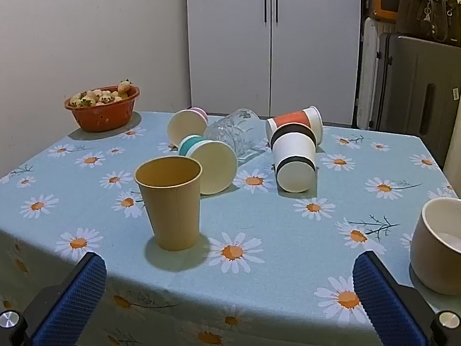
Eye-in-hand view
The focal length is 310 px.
**Question:** How much jaw opening does the brown paper cup near 165,203 require? [millimetres] Reply in plain English.
**Answer:** Probably around 56 millimeters.

**Question:** What's the overall length of the brown paper cup near 165,203? [millimetres] Reply in plain English.
**Answer:** I'd guess 102 millimeters.

**Question:** What's the depth to the beige mug near 455,264? [millimetres] Reply in plain English.
**Answer:** Approximately 212 millimeters.

